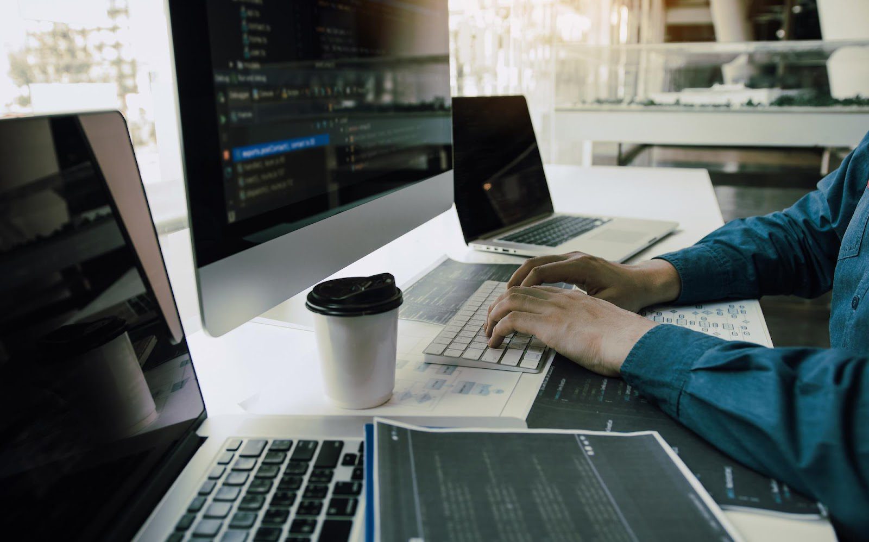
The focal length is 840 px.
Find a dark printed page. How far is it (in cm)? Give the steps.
Location: (636, 413)
Endpoints: (545, 381), (816, 514)
Apparent span = √((816 − 545)² + (514 − 381)²) = 302 px
True span ≈ 25.9 cm
Distance from the camera = focal length × true span / apparent span = 840 × 25.9 / 302 = 72.0 cm
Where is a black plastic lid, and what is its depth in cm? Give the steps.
Location: (356, 296)
Endpoints: (305, 303), (401, 291)
Apparent span = √((401 − 305)² + (303 − 291)²) = 97 px
True span ≈ 8.1 cm
Distance from the camera = focal length × true span / apparent span = 840 × 8.1 / 97 = 70.1 cm
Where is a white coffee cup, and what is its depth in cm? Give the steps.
Location: (357, 337)
Endpoints: (356, 278), (359, 407)
Apparent span = √((359 − 356)² + (407 − 278)²) = 129 px
True span ≈ 11.0 cm
Distance from the camera = focal length × true span / apparent span = 840 × 11.0 / 129 = 71.6 cm
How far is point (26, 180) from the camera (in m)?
0.555
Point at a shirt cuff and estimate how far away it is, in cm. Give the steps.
Location: (665, 363)
Endpoints: (641, 392), (693, 330)
Apparent span = √((693 − 641)² + (392 − 330)²) = 81 px
True span ≈ 7.3 cm
Distance from the camera = focal length × true span / apparent span = 840 × 7.3 / 81 = 75.7 cm
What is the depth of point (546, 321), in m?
0.840
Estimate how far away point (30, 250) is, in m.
0.552
